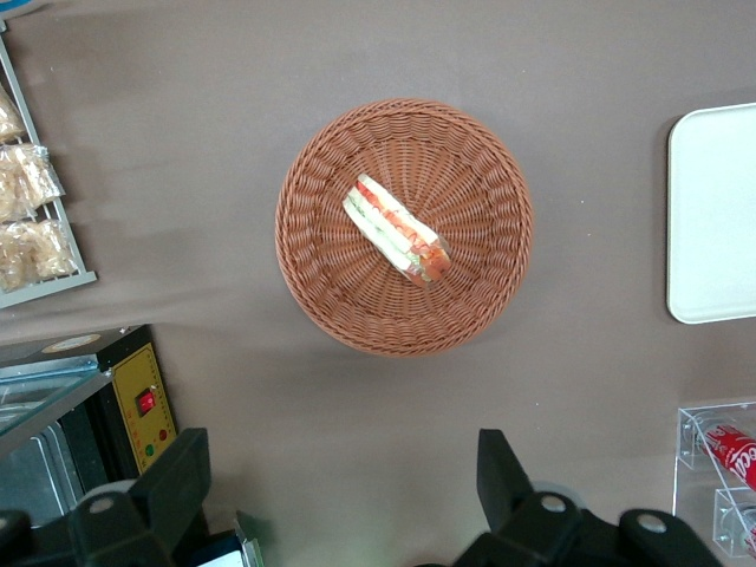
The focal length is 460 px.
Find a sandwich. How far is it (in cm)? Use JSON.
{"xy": [396, 229], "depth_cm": 46.8}
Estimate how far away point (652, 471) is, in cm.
64.7
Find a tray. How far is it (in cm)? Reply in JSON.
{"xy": [715, 213], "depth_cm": 56.9}
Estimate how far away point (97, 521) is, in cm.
9.9
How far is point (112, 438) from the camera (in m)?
0.49
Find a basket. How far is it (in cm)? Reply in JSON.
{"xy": [319, 284], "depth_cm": 55.9}
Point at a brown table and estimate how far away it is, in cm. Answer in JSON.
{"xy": [354, 59], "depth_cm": 53.3}
